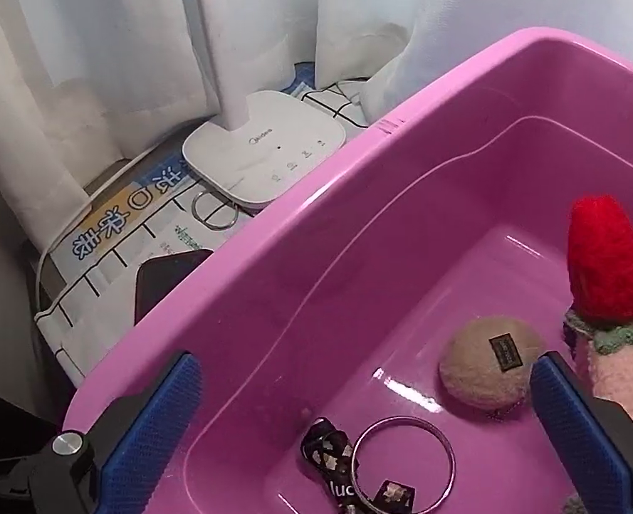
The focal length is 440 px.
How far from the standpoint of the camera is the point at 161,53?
13.72 inches

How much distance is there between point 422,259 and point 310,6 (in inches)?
13.50

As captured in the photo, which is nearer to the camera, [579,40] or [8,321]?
[579,40]

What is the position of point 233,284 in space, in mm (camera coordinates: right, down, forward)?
(-28, 9, 144)

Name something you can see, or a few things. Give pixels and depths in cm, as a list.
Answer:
- lanyard (359,499): 24.5 cm
- tub (437,100): 18.6 cm
- puff (490,362): 25.7 cm

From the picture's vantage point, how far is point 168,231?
39.2 cm

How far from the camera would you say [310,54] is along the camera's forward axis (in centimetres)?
49.4

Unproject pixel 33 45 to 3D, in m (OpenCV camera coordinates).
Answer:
(-0.269, -0.187, 0.309)

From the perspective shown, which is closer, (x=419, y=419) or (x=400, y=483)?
(x=400, y=483)

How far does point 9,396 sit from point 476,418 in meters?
0.585

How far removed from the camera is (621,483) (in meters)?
0.057

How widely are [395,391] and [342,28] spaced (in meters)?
0.357

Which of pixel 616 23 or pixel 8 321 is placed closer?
pixel 616 23

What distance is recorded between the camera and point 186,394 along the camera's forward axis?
105 millimetres

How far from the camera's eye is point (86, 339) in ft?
1.111

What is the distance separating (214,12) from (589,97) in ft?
0.989

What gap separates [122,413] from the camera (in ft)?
0.277

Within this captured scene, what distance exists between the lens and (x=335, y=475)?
257 millimetres
